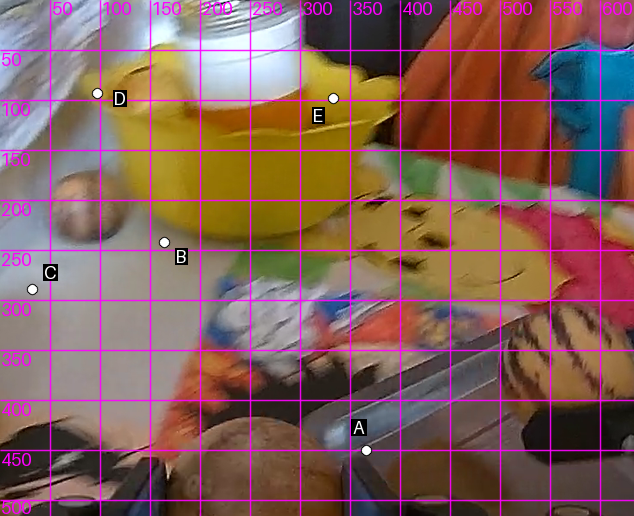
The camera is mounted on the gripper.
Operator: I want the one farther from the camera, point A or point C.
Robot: point C
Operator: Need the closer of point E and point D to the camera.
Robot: point D
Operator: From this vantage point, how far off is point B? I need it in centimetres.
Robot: 42.7
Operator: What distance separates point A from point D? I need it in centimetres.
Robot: 28.4
